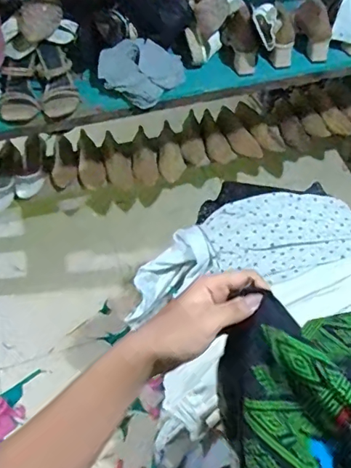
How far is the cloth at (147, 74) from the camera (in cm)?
115.2
